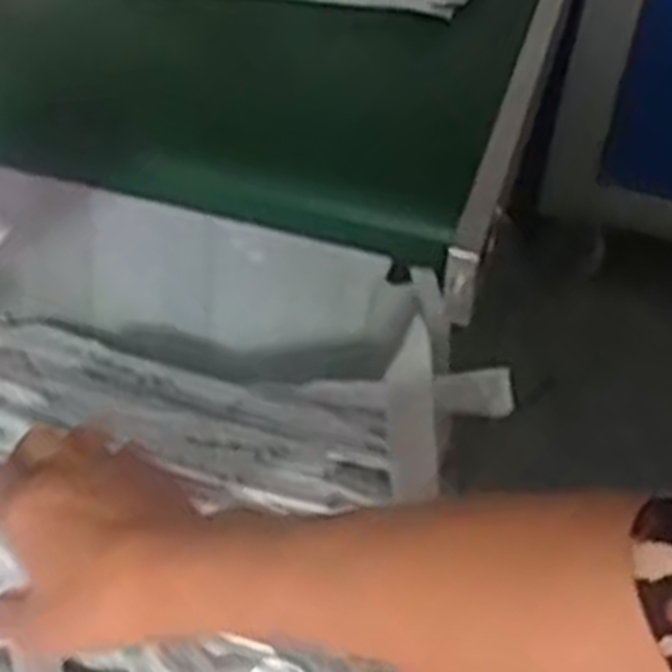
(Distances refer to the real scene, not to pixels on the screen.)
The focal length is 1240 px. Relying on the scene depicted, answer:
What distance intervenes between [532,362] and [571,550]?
0.639 m

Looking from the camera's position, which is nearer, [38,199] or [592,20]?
[38,199]

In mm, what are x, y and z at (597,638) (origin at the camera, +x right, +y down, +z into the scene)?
(81, 93, 392)

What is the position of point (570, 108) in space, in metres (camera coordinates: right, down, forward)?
(0.210, -0.204, 1.096)

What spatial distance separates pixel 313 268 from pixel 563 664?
1.243 feet

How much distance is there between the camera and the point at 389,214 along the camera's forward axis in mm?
640

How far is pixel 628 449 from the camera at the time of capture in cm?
104.0

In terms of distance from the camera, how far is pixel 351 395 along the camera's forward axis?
73.3 centimetres

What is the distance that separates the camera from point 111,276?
785 mm

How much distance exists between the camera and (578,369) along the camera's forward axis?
1.019 m

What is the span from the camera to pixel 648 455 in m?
1.039

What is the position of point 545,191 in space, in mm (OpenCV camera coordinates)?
(196, -135, 1146)

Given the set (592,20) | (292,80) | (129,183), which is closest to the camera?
(129,183)

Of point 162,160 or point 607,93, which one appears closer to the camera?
point 162,160

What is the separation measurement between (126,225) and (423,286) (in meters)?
0.197

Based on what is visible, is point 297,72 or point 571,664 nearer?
point 571,664

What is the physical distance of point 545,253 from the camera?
46.14 inches

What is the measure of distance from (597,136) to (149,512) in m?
0.721

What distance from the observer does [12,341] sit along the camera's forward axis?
76.5cm

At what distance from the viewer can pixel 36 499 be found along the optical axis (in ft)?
1.666

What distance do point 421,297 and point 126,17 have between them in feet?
0.809

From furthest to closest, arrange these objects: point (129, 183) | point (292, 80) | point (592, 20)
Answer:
1. point (592, 20)
2. point (292, 80)
3. point (129, 183)

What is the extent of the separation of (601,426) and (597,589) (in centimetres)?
66.4
